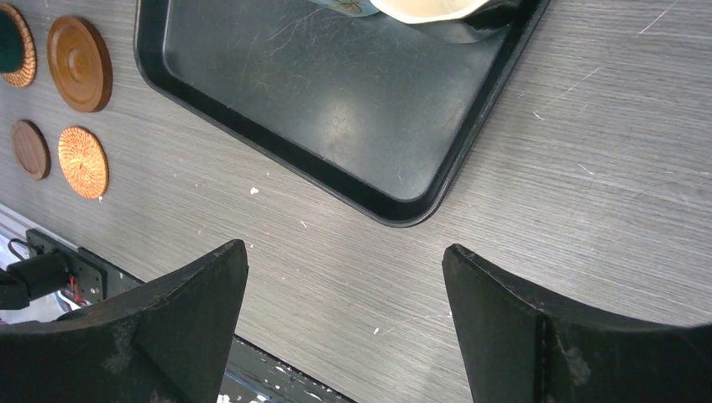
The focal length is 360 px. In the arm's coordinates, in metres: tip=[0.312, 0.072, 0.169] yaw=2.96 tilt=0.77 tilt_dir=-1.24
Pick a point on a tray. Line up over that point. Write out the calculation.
Tray: at (357, 98)
Going straight down, the gripper lands at: (429, 190)
Error right in the image: about -0.064 m
Error up in the image: about 0.071 m
Image right, in the arm's axes = (cos(yaw), sin(yaw)) = (cos(2.96), sin(2.96)) = (-0.984, 0.181)
Image up, in the arm's axes = (-sin(yaw), cos(yaw)) = (-0.181, -0.984)
Move = error right * image right + error up * image up = -0.064 * (-0.984, 0.181) + 0.071 * (-0.181, -0.984) = (0.050, -0.081) m
New position = tip + move = (0.312, 0.072) + (0.050, -0.081) = (0.362, -0.009) m
Length of the move = sqrt(0.050^2 + (-0.081)^2) = 0.095 m
Lined up to begin with (within 0.02 m)? 0.095 >= 0.02, so no
